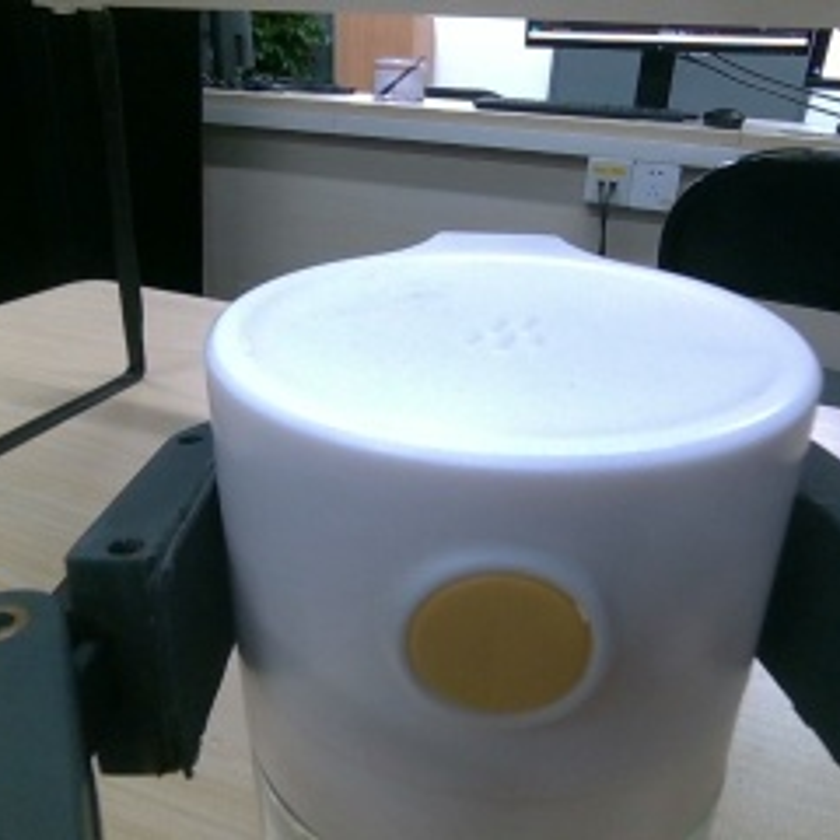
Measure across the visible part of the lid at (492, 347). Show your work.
Real span: about 5.8 cm
Edge pixels: (211, 337), (813, 359)
Apparent span = sqrt((813 - 211)^2 + (359 - 337)^2) = 602 px
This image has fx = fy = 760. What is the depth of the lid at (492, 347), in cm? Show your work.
Depth = focal length * real span / apparent span = 760 * 5.8 / 602 = 7.3 cm
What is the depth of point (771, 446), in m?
0.063
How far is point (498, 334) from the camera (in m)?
0.075
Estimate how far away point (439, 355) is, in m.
0.071
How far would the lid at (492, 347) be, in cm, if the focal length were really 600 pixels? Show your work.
Depth = focal length * real span / apparent span = 600 * 5.8 / 602 = 5.8 cm
